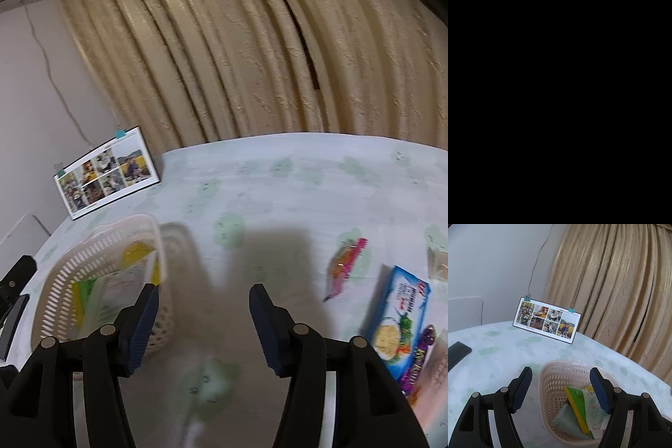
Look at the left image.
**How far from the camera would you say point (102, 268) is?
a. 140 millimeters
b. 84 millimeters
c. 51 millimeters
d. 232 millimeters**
d. 232 millimeters

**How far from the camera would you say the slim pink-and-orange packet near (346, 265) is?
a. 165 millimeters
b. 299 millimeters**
a. 165 millimeters

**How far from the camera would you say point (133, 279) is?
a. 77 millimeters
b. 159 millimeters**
b. 159 millimeters

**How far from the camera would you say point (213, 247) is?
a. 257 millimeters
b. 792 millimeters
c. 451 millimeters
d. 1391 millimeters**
a. 257 millimeters

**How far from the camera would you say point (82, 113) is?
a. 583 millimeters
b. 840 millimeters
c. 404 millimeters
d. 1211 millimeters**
b. 840 millimeters

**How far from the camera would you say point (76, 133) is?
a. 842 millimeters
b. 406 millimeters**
a. 842 millimeters

